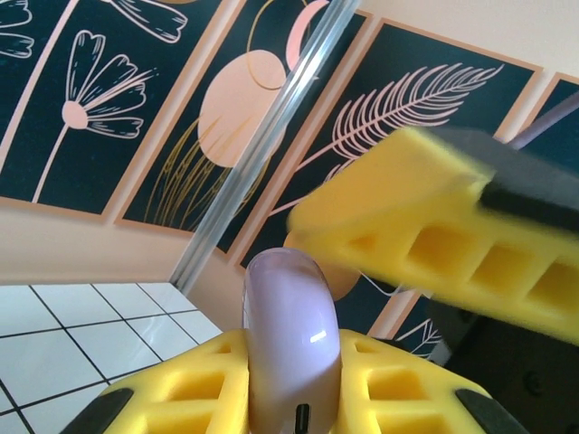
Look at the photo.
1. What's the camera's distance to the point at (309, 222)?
about 76 millimeters
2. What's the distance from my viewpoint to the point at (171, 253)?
about 791 millimeters
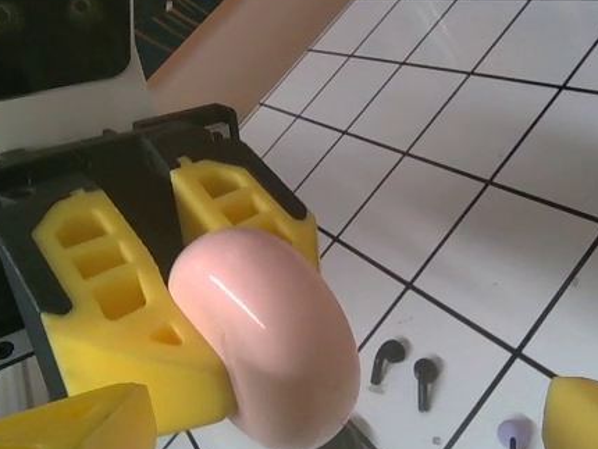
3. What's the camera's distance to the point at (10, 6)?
about 125 millimeters
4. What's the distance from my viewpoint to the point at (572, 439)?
about 81 millimeters
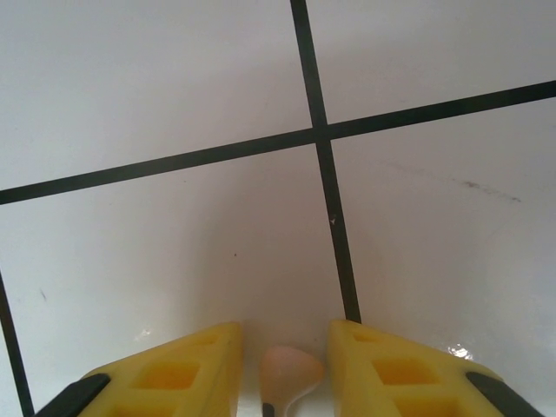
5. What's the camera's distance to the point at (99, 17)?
about 91 millimeters
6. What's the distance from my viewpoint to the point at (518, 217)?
about 87 millimeters
